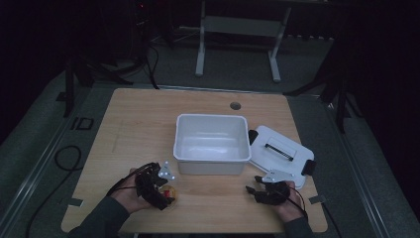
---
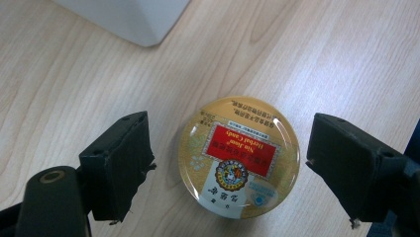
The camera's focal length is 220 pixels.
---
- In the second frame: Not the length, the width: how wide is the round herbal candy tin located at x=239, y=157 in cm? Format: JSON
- {"estimate_cm": 6.7}
